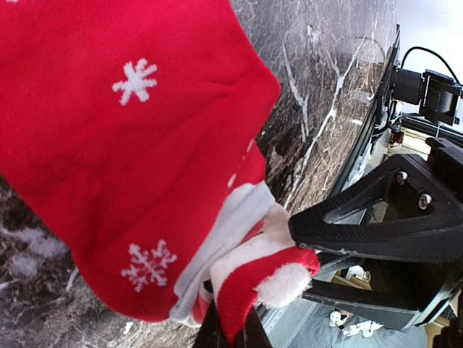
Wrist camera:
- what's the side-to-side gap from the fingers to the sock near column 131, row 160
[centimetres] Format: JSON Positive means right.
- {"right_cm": -2.6}
